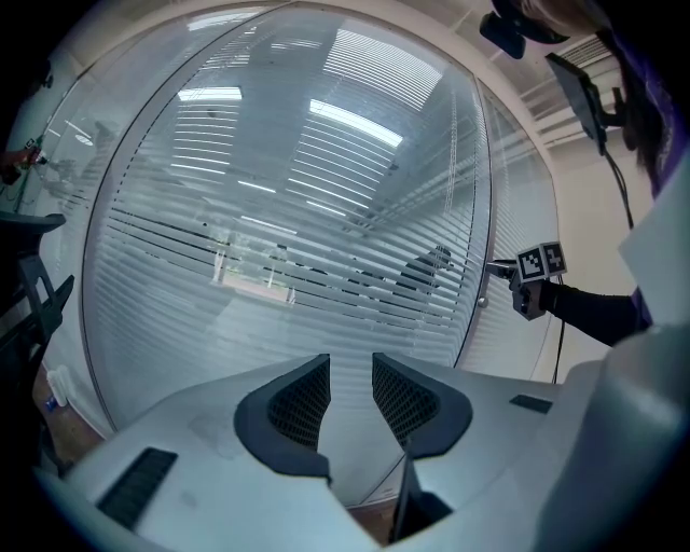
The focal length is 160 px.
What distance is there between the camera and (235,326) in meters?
0.248

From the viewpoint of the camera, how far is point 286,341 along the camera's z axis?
272 millimetres

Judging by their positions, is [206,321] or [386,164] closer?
[206,321]

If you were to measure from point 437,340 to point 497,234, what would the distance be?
1.258 ft

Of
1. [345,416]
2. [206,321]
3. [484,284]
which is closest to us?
[206,321]

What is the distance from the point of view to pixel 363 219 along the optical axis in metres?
0.302

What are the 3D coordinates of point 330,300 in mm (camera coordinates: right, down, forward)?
(-32, 45, 290)

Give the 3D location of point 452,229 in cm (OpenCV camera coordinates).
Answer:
(26.4, -11.8, 36.5)

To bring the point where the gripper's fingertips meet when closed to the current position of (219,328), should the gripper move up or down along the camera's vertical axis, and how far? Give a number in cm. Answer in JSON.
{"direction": "down", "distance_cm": 4.2}

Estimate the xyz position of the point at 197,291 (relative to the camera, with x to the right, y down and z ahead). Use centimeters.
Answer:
(-26.8, 2.9, 22.8)

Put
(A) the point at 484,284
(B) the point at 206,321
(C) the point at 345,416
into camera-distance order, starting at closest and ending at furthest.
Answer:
(B) the point at 206,321 → (C) the point at 345,416 → (A) the point at 484,284

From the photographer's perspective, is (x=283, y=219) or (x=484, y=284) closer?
(x=283, y=219)

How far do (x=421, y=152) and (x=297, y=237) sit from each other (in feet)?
1.221

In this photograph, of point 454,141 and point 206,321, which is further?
point 454,141

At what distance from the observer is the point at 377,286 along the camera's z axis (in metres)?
0.313

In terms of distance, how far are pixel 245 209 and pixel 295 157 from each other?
136 mm

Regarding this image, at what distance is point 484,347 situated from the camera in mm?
402

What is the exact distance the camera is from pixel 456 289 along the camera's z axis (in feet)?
1.216

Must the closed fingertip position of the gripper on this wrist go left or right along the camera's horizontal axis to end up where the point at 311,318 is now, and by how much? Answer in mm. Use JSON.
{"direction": "left", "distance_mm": 75}

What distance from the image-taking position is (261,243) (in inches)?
10.07

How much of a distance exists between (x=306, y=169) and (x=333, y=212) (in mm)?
99

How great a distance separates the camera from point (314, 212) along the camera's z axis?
0.277 meters

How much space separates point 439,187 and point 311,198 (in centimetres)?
31.9

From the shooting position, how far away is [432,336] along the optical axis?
1.166ft

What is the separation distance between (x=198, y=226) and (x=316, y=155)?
25.6cm

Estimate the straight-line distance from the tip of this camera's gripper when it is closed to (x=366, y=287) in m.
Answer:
0.201

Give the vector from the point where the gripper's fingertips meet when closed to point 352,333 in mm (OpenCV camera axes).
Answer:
(-1, 59, 193)
